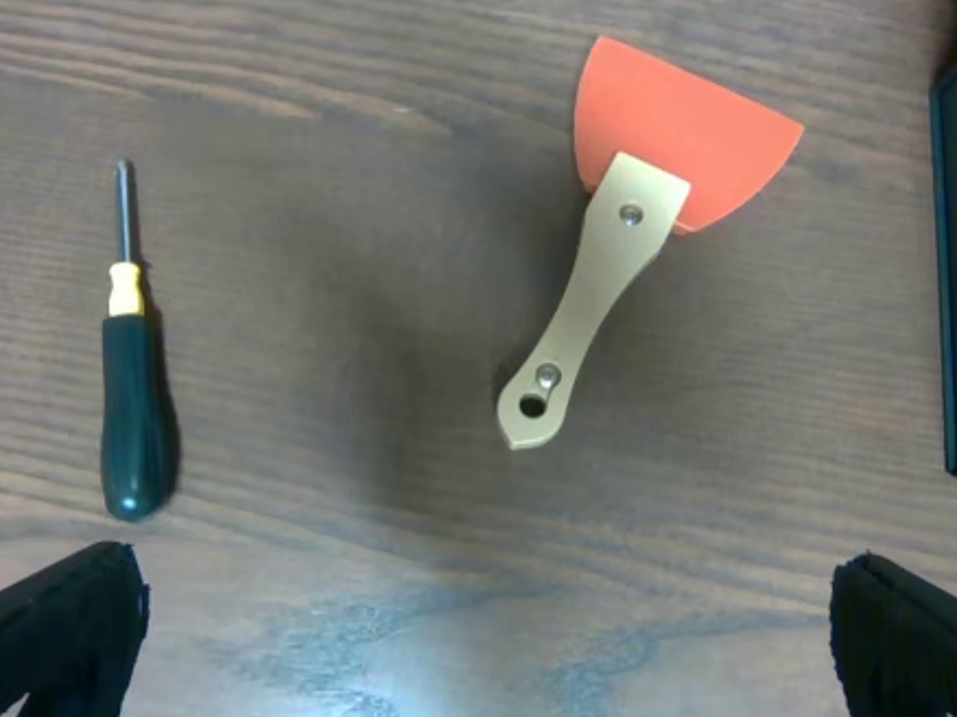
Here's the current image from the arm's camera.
Q: If the gripper is at the image centre, which way, left or right, must it move in the image to reach the scraper?
A. right
B. left
A: A
Q: If this photo were cropped to just its right half, would most of the scraper survive the crop?
A. yes
B. no
A: A
